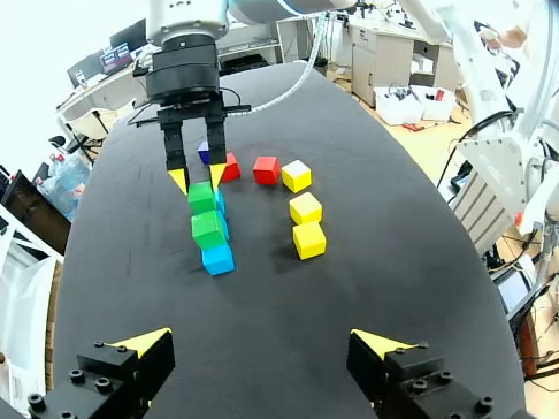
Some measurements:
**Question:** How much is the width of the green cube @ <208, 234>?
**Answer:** 33 mm

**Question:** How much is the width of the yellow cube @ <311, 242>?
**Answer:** 34 mm

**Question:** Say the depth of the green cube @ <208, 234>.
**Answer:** 260 mm

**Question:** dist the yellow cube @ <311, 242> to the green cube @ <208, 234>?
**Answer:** 113 mm

